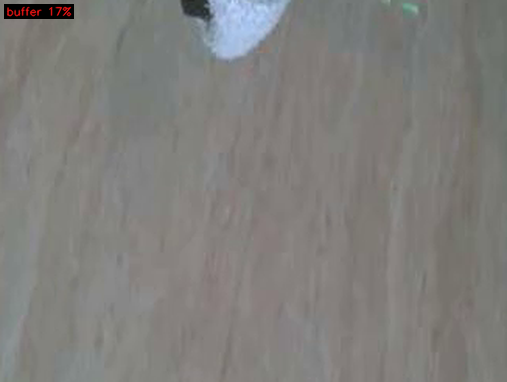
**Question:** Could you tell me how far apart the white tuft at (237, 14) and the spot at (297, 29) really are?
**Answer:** 190 millimeters

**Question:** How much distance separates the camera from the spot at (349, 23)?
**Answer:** 374 millimeters

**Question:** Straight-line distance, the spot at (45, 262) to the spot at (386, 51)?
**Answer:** 259 millimeters

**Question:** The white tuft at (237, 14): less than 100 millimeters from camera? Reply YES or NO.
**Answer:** NO

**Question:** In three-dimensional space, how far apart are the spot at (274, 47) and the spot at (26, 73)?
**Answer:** 165 millimeters

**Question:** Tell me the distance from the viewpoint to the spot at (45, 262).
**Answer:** 299 millimeters

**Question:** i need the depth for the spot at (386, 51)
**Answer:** 376 millimeters

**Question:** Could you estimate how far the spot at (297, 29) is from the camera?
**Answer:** 364 millimeters

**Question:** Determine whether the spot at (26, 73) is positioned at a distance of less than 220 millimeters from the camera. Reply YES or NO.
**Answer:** NO

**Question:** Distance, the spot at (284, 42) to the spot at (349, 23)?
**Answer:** 53 millimeters

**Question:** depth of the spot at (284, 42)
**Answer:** 359 millimeters

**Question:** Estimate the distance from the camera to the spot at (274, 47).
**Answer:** 357 millimeters

